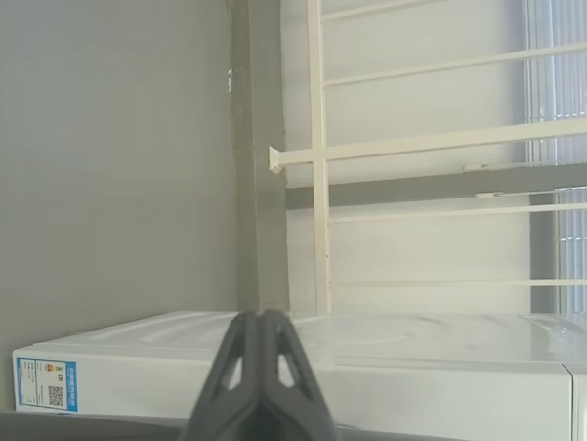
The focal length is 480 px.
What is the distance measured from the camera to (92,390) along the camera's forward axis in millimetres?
566

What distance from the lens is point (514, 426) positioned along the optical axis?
16.15 inches

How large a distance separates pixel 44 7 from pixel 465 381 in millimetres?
731

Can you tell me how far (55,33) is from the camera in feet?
2.288

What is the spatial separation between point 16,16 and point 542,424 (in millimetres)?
778

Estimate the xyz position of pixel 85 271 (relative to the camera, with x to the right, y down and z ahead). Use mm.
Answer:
(-322, 81, 722)

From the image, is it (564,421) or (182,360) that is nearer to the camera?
(564,421)

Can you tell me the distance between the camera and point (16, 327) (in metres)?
0.609

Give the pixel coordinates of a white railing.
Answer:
(480, 137)

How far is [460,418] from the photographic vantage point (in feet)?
1.403

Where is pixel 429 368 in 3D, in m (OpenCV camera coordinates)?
(0.128, 0.141, 0.450)

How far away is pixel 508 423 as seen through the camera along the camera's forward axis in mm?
412

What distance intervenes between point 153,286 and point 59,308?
216 millimetres

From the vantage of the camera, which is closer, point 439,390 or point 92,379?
point 439,390

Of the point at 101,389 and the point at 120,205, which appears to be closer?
the point at 101,389

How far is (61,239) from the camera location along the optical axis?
69.1 centimetres

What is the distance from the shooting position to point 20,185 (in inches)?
24.96
